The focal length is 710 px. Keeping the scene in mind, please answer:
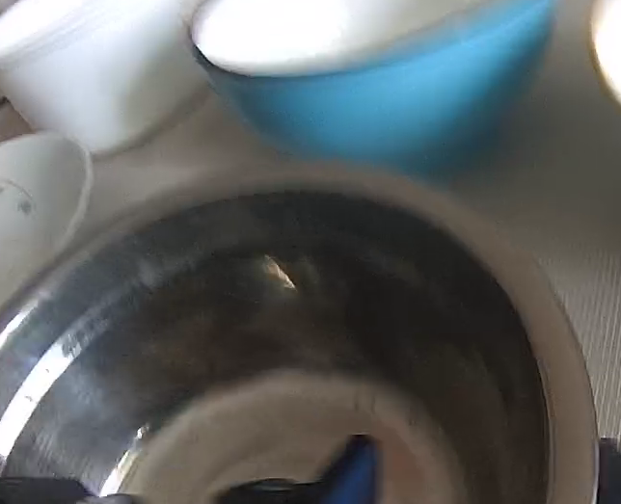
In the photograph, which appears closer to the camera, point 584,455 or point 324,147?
point 584,455

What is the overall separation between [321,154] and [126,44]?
0.486ft

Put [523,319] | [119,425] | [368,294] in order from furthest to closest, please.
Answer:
[119,425] > [368,294] > [523,319]

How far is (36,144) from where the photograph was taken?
32.6 cm

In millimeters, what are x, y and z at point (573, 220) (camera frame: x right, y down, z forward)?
(85, -11, 227)

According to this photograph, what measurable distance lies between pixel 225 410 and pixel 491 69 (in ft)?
0.403

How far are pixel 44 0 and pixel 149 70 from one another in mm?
123

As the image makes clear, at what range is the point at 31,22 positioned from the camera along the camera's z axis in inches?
15.53

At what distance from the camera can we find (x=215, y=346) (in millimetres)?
183

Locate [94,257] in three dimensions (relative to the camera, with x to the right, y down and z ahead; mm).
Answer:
(-55, 1, 178)

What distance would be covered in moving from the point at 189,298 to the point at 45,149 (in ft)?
0.585

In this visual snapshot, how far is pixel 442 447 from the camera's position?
0.149m

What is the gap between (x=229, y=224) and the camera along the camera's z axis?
17.4 centimetres

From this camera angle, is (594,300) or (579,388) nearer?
(579,388)

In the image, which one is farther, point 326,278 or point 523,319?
point 326,278

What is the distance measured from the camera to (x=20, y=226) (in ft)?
1.072

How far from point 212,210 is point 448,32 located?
8.1 centimetres

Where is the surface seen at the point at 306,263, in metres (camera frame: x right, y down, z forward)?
(-0.001, 0.003, 0.171)

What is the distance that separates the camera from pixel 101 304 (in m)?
0.181

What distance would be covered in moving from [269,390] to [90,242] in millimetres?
59

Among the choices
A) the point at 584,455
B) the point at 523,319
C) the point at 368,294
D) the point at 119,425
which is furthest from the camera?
the point at 119,425

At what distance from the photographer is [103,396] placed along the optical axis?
18.4 cm

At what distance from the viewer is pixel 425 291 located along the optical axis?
0.491 ft
